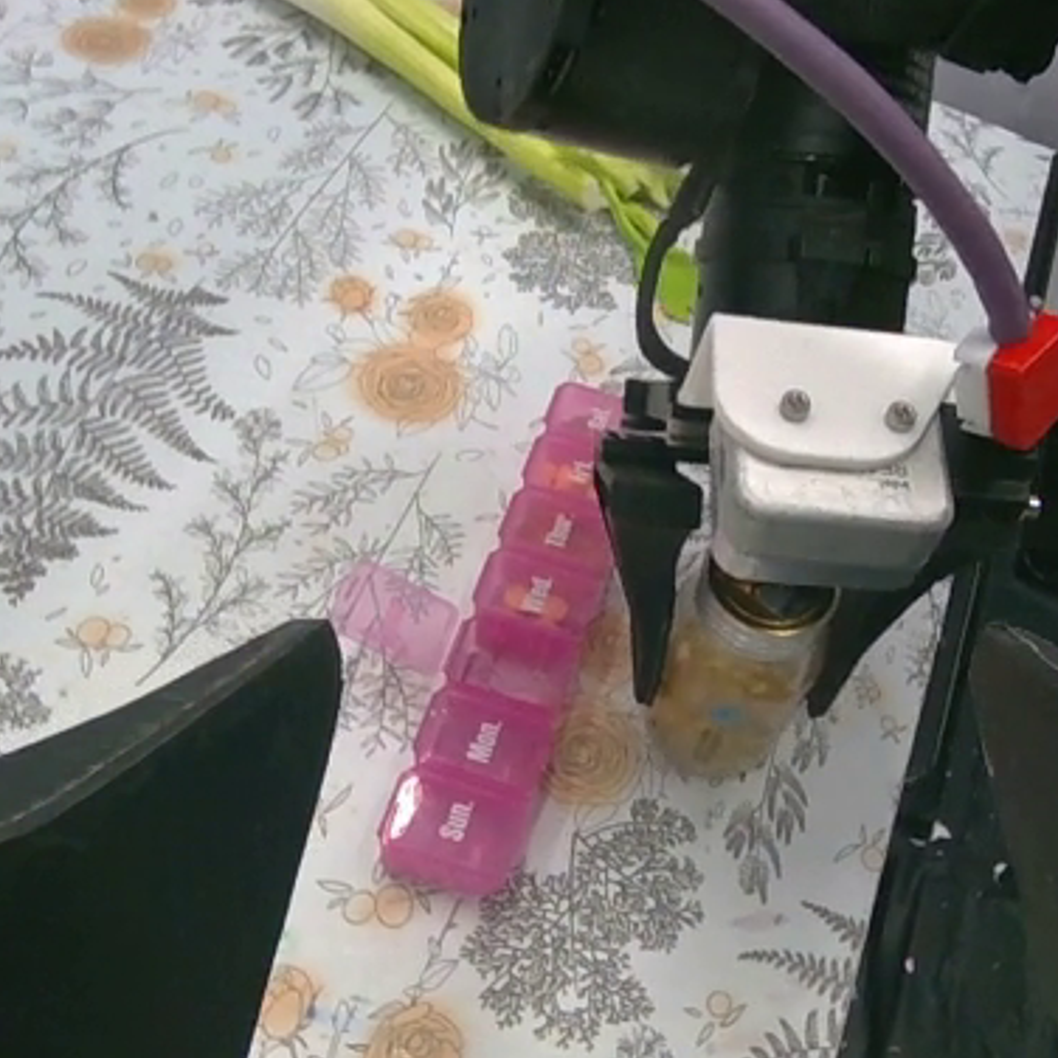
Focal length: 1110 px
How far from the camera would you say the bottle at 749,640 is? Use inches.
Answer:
Maybe 12.0in.
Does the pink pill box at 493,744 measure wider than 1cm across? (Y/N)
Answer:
Y
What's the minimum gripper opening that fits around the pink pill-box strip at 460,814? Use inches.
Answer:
Close to 1.5in.
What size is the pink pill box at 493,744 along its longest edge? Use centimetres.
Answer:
Roughly 4.1cm.
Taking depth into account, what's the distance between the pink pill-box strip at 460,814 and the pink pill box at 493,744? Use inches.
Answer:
Straight line: 1.0in.
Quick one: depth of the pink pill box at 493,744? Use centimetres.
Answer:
About 33.9cm from the camera.
